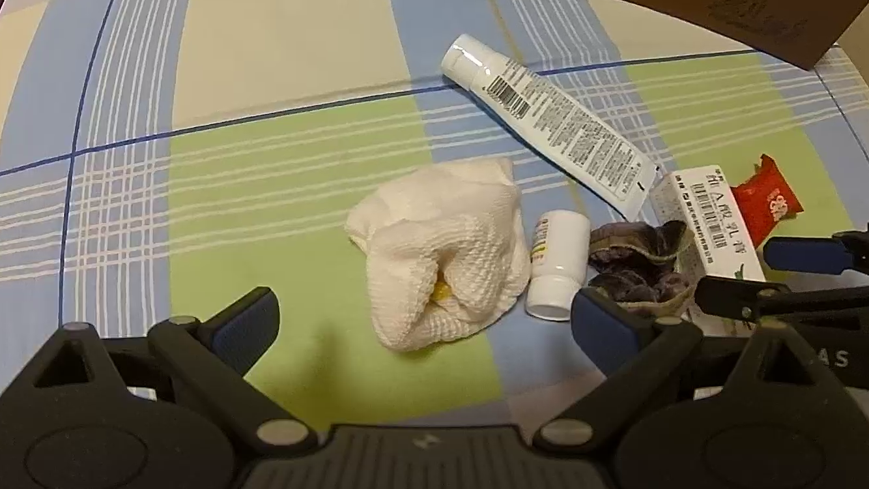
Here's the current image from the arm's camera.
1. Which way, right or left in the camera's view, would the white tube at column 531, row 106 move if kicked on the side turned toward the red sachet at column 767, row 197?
left
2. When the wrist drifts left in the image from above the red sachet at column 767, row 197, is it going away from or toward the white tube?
toward
